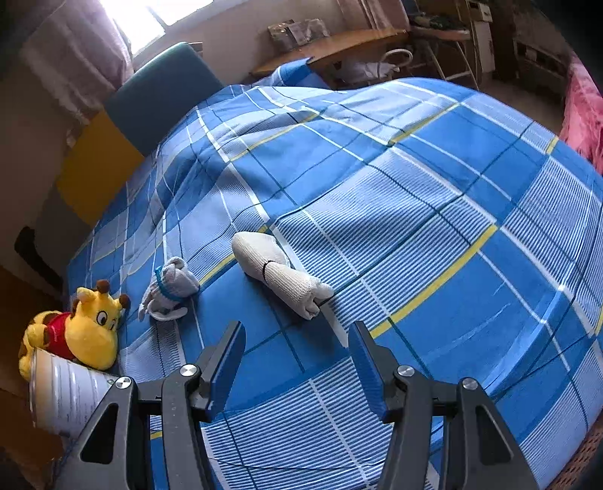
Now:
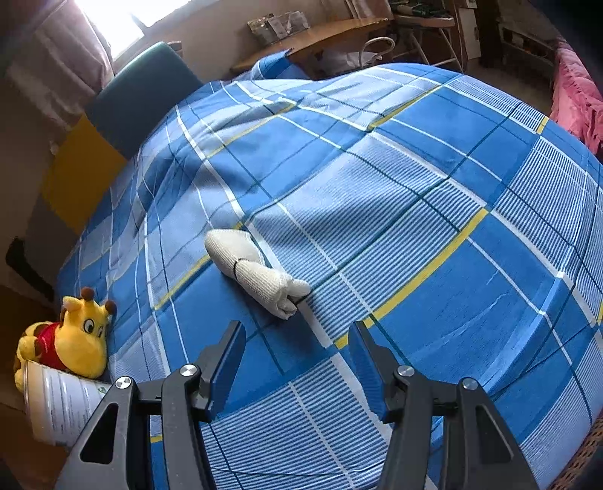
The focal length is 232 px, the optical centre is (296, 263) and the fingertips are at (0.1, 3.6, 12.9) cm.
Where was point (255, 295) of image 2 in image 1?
[283, 295]
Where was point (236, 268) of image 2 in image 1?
[266, 269]
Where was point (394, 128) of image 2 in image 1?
[414, 144]
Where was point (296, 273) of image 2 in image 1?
[320, 277]
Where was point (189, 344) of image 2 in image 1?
[208, 340]
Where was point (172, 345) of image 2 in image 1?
[190, 341]
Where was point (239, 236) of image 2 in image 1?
[265, 239]
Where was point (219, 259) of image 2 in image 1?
[247, 260]
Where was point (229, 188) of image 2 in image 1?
[253, 192]
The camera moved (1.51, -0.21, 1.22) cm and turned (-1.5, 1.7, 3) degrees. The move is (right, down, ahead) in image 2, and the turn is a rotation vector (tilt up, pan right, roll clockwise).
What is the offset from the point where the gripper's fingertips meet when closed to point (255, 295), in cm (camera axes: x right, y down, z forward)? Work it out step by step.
In image 1: (283, 295)
Lens distortion: small
Corrected for the turn = (283, 295) rotated by (1.5, -1.7, -3) degrees = (278, 290)
Parallax in x = 278 − 255 = 23 px
Pixels from centre = 278 − 296 = -18 px
Depth = (focal length × move right − pixels from centre × move ahead) ÷ parallax = (232 × 1.51 − (-18) × 1.22) ÷ 23 = (350.32 − (-21.96)) ÷ 23 = 372.28 ÷ 23 = 16.2 cm
Right of the camera = (x − centre x) × depth ÷ focal length = (255 − 296) × 16.2 ÷ 232 = -2.9 cm
Down from the camera = (y − centre y) × depth ÷ focal length = (295 − 263) × 16.2 ÷ 232 = 2.2 cm
From the fingertips = (right, down, depth) − fingertips = (-2.9, 2.2, 16.2) − (0.1, 3.6, 12.9) = (-3.0, -1.4, 3.3) cm
Would closing now pinch that exact spot? no
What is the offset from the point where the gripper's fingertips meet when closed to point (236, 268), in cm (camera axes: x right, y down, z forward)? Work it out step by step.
In image 1: (266, 269)
Lens distortion: small
Corrected for the turn = (266, 269) rotated by (1.5, -1.7, -3) degrees = (259, 265)
Parallax in x = 259 − 236 = 23 px
Pixels from centre = 259 − 296 = -37 px
Depth = (focal length × move right − pixels from centre × move ahead) ÷ parallax = (232 × 1.51 − (-37) × 1.22) ÷ 23 = (350.32 − (-45.14)) ÷ 23 = 395.46 ÷ 23 = 17.2 cm
Right of the camera = (x − centre x) × depth ÷ focal length = (236 − 296) × 17.2 ÷ 232 = -4.4 cm
Down from the camera = (y − centre y) × depth ÷ focal length = (268 − 263) × 17.2 ÷ 232 = 0.4 cm
From the fingertips = (right, down, depth) − fingertips = (-4.4, 0.4, 17.2) − (0.1, 3.6, 12.9) = (-4.5, -3.2, 4.3) cm
Would closing now pinch that exact spot? no
